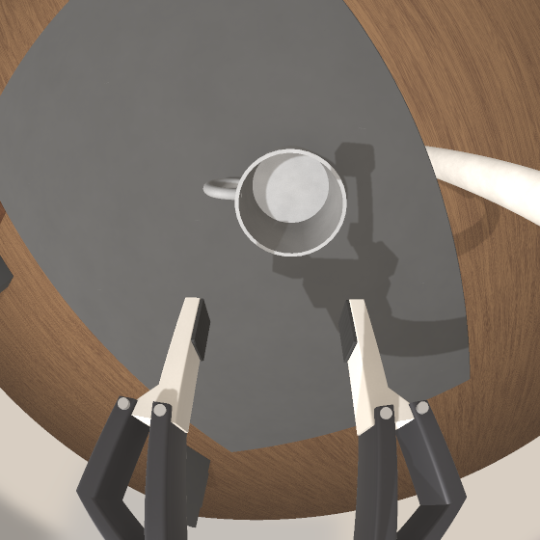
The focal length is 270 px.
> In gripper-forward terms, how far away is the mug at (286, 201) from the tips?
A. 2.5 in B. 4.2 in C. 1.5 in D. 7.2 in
D. 7.2 in
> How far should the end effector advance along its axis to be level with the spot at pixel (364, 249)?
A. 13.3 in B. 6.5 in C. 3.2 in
B. 6.5 in
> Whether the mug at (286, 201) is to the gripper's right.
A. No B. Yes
B. Yes
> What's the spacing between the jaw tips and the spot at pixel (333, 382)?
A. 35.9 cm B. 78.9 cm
A. 35.9 cm
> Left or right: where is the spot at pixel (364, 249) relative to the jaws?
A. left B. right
B. right
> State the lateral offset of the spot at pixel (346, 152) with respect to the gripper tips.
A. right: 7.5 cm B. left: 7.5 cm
A. right: 7.5 cm
